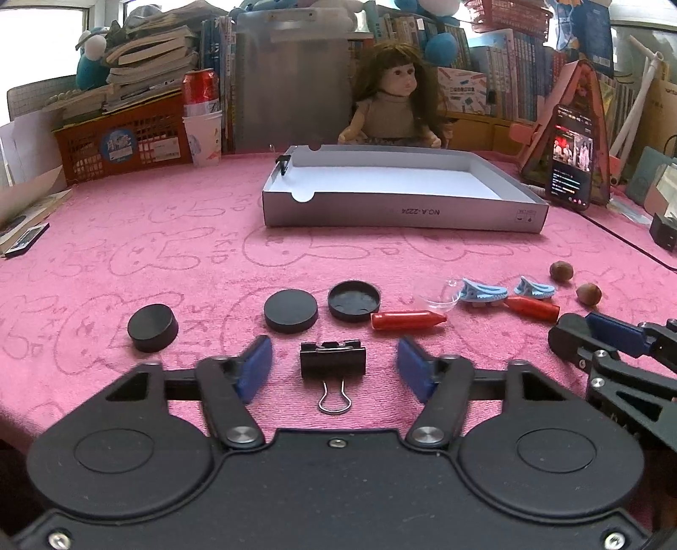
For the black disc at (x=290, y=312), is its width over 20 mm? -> yep
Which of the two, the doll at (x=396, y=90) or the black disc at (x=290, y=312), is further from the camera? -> doll
